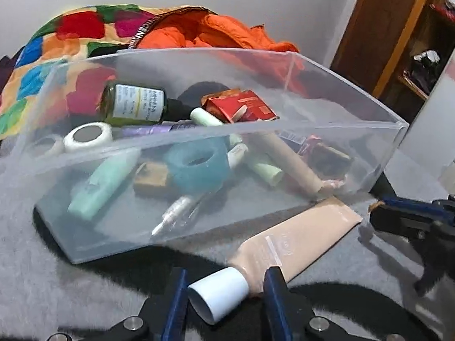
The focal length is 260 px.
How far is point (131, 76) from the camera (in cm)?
20.2
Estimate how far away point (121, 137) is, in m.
0.191
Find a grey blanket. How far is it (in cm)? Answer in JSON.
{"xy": [16, 282], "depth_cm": 11.0}
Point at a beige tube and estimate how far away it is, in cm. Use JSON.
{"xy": [294, 239], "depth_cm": 15.0}
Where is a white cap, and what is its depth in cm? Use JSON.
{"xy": [221, 294], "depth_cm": 11.3}
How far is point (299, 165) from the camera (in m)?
0.147
